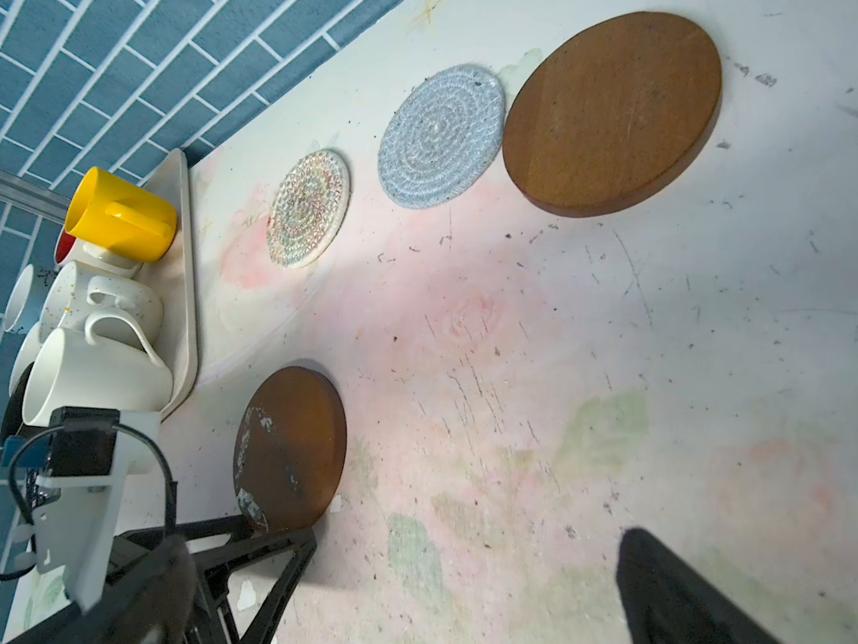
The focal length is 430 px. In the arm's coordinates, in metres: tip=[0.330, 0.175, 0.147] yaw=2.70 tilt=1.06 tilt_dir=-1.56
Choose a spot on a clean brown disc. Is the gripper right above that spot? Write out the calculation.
Clean brown disc: pixel (609, 124)
Going straight down, the gripper lands at: (584, 538)
Gap right in the picture ≈ 0.051 m
Gap up in the picture ≈ 0.185 m
Picture right, in the arm's axes = (cos(yaw), sin(yaw)) = (cos(2.70), sin(2.70)) = (-0.904, 0.427)
Picture up, in the arm's axes = (-sin(yaw), cos(yaw)) = (-0.427, -0.904)
Move = gap right × picture right + gap up × picture up = 0.051 × (-0.904, 0.427) + 0.185 × (-0.427, -0.904) = (-0.125, -0.145) m
Goal = tip + move = (0.330, 0.175) + (-0.125, -0.145) = (0.205, 0.030) m
Length of the move = √((-0.125)² + (-0.145)²) = 0.191 m
Lined up (within 0.02 m)? 0.191 ≥ 0.02, so no
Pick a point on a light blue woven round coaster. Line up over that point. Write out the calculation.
Light blue woven round coaster: pixel (443, 133)
Going straight down, the gripper lands at: (584, 538)
Gap right in the picture ≈ -0.049 m
Gap up in the picture ≈ 0.242 m
Picture right, in the arm's axes = (cos(yaw), sin(yaw)) = (cos(2.70), sin(2.70)) = (-0.904, 0.427)
Picture up, in the arm's axes = (-sin(yaw), cos(yaw)) = (-0.427, -0.904)
Move = gap right × picture right + gap up × picture up = -0.049 × (-0.904, 0.427) + 0.242 × (-0.427, -0.904) = (-0.059, -0.240) m
Goal = tip + move = (0.330, 0.175) + (-0.059, -0.240) = (0.271, -0.065) m
Length of the move = √((-0.059)² + (-0.240)²) = 0.247 m
Lined up to begin with (within 0.02 m)? 0.247 ≥ 0.02, so no
